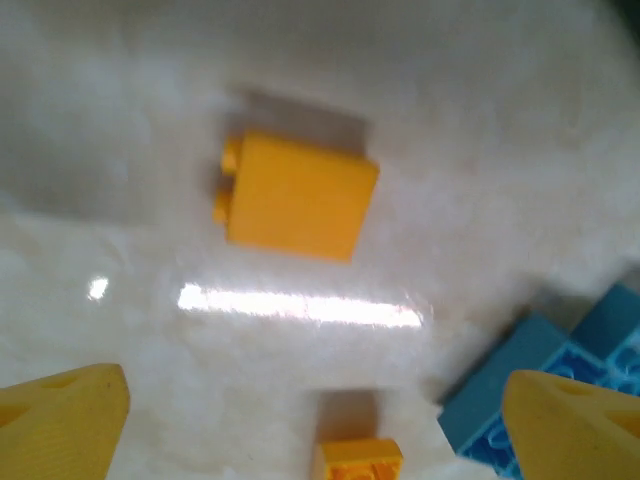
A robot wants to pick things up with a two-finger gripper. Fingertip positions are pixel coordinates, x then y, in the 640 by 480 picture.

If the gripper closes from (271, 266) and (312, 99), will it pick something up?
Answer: Yes

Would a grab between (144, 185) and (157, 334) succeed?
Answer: No

